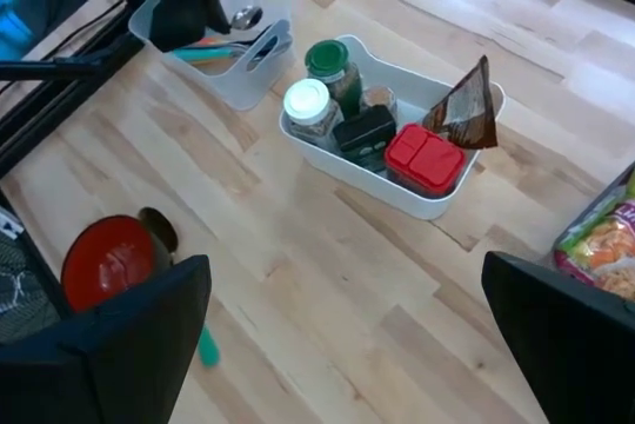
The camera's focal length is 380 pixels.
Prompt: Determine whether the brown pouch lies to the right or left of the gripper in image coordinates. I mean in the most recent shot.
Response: Right.

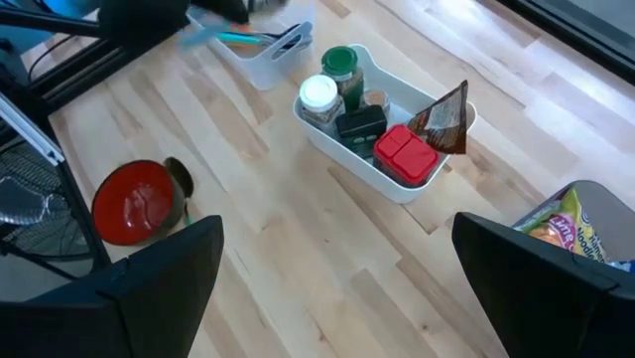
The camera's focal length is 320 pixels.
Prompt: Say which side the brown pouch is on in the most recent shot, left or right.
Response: Right.

